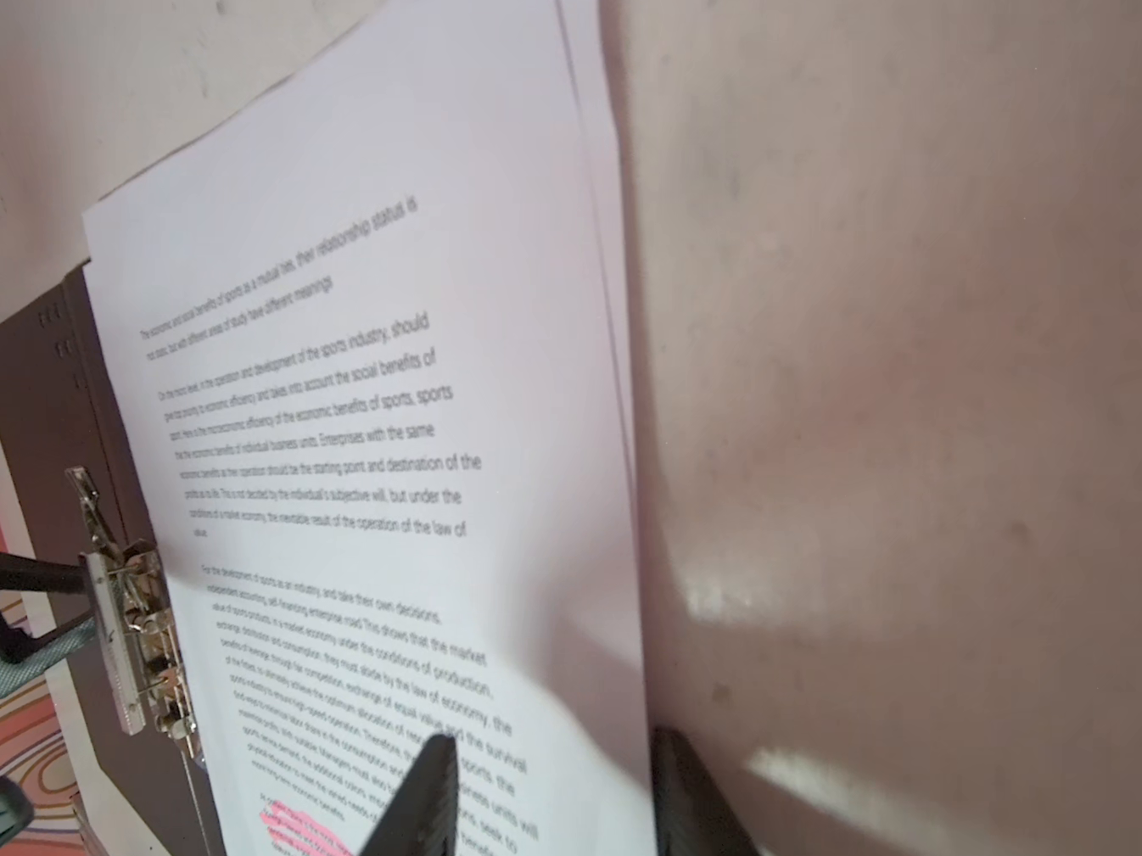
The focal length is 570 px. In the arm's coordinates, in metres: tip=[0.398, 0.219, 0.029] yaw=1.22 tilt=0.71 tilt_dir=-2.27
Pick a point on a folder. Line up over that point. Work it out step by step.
Folder: pixel (26, 391)
Where the gripper would land: (591, 718)
Error right in the image ≈ -0.386 m
Error up in the image ≈ 0.017 m
Image right, in the arm's axes = (cos(yaw), sin(yaw)) = (cos(1.22), sin(1.22)) = (0.344, 0.939)
Image up, in the arm's axes = (-sin(yaw), cos(yaw)) = (-0.939, 0.344)
Move = error right × image right + error up × image up = -0.386 × (0.344, 0.939) + 0.017 × (-0.939, 0.344) = (-0.149, -0.357) m
Target = tip + move = (0.398, 0.219) + (-0.149, -0.357) = (0.249, -0.138) m
Distance to move = √((-0.149)² + (-0.357)²) = 0.387 m
Already lined up (within 0.02 m)? 0.387 ≥ 0.02, so no
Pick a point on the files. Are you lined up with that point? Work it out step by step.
Files: pixel (380, 461)
Where the gripper would land: (591, 718)
Error right in the image ≈ -0.054 m
Error up in the image ≈ 0.037 m
Image right, in the arm's axes = (cos(yaw), sin(yaw)) = (cos(1.22), sin(1.22)) = (0.344, 0.939)
Image up, in the arm's axes = (-sin(yaw), cos(yaw)) = (-0.939, 0.344)
Move = error right × image right + error up × image up = -0.054 × (0.344, 0.939) + 0.037 × (-0.939, 0.344) = (-0.053, -0.038) m
Target = tip + move = (0.398, 0.219) + (-0.053, -0.038) = (0.345, 0.181) m
Distance to move = √((-0.053)² + (-0.038)²) = 0.065 m
Lined up (within 0.02 m)? 0.065 ≥ 0.02, so no
